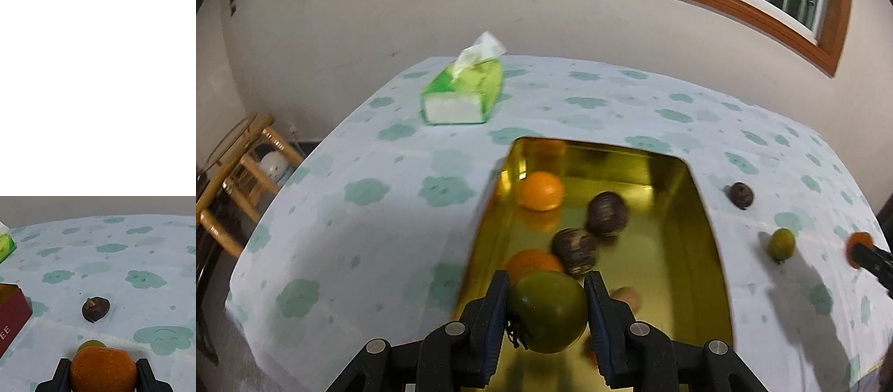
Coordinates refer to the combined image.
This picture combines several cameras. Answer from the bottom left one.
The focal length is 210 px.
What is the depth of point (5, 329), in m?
0.27
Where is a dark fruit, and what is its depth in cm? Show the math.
Position in the image: (95, 310)
Endpoints: (87, 320), (103, 298)
Size in pixels = sqrt((103 - 87)**2 + (320 - 298)**2) = 27 px
Physical size ~ 3.7 cm
Depth = focal length * physical size / size in pixels = 210 * 3.7 / 27 = 28.8 cm
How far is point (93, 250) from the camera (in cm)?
43.5
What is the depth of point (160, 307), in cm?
27.2
